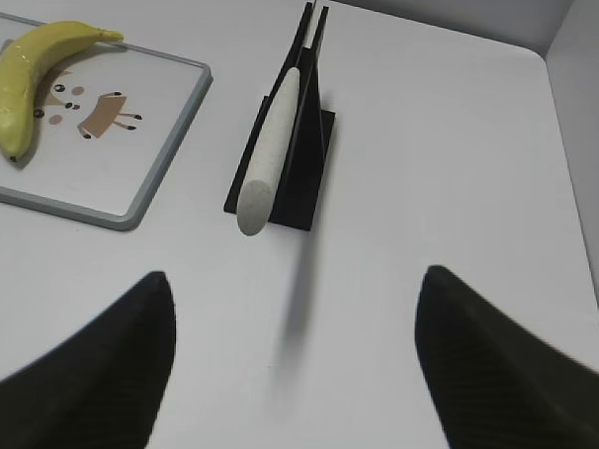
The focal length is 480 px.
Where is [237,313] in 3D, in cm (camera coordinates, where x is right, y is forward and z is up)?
(-4.6, 36.7, -6.6)

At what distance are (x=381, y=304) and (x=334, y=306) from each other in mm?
38

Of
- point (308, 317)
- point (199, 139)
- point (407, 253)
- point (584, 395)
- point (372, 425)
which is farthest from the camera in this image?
point (199, 139)

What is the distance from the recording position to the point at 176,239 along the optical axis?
39.6 centimetres

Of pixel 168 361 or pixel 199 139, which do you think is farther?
pixel 199 139

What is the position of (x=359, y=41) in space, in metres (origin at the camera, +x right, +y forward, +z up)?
(0.074, 0.593, 0.227)

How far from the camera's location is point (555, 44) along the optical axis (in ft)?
2.010

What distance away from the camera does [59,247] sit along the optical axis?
37.7 centimetres

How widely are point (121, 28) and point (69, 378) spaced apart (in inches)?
21.50

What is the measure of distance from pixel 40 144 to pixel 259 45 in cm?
26.2

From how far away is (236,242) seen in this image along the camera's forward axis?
402mm

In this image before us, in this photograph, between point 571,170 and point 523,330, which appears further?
point 571,170

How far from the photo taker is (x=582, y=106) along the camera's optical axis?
50.9 cm

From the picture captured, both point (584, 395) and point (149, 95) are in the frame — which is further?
point (149, 95)

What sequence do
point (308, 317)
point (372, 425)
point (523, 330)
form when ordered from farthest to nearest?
point (308, 317)
point (372, 425)
point (523, 330)

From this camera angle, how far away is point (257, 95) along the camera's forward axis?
509 millimetres

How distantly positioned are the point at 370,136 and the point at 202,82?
0.182 metres

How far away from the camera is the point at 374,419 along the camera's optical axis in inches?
13.27

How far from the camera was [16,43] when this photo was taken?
432 millimetres

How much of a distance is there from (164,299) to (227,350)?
25.2 cm

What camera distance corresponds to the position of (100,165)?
0.419 m

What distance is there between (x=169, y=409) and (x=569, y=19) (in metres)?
0.615

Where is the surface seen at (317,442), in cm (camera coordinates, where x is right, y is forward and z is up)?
(1.2, 32.4, -14.2)
